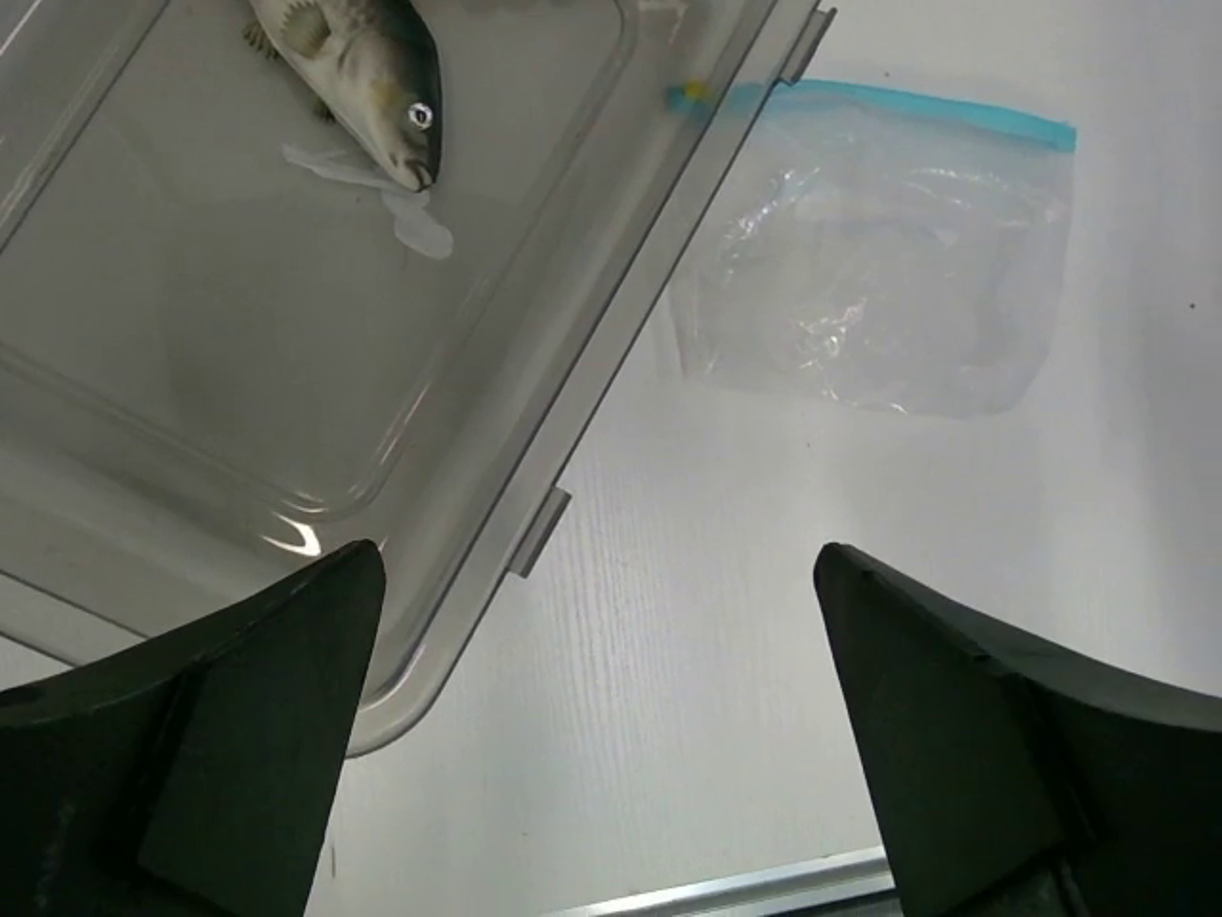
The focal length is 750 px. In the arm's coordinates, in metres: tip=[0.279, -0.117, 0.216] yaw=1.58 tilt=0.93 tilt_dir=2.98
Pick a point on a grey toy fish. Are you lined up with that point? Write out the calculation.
Grey toy fish: at (373, 67)
Spot straight below the gripper: (533, 531)
Gap right in the picture ≈ -0.064 m
Gap up in the picture ≈ 0.185 m
Picture right, in the arm's axes = (cos(yaw), sin(yaw)) = (cos(1.58), sin(1.58)) = (-0.009, 1.000)
Picture up, in the arm's axes = (-sin(yaw), cos(yaw)) = (-1.000, -0.009)
Move = gap right × picture right + gap up × picture up = -0.064 × (-0.009, 1.000) + 0.185 × (-1.000, -0.009) = (-0.184, -0.066) m
New position = tip + move = (0.279, -0.117) + (-0.184, -0.066) = (0.095, -0.183) m
Length of the move = √((-0.184)² + (-0.066)²) = 0.195 m
Lined up (within 0.02 m)? 0.195 ≥ 0.02, so no
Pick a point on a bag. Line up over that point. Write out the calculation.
Bag: at (869, 268)
Spot straight below the gripper: (533, 531)
Gap right in the picture ≈ 0.185 m
Gap up in the picture ≈ 0.135 m
Picture right, in the arm's axes = (cos(yaw), sin(yaw)) = (cos(1.58), sin(1.58)) = (-0.009, 1.000)
Picture up, in the arm's axes = (-sin(yaw), cos(yaw)) = (-1.000, -0.009)
Move = gap right × picture right + gap up × picture up = 0.185 × (-0.009, 1.000) + 0.135 × (-1.000, -0.009) = (-0.137, 0.184) m
New position = tip + move = (0.279, -0.117) + (-0.137, 0.184) = (0.142, 0.067) m
Length of the move = √((-0.137)² + 0.184²) = 0.229 m
Lined up to begin with (within 0.02 m)? 0.229 ≥ 0.02, so no
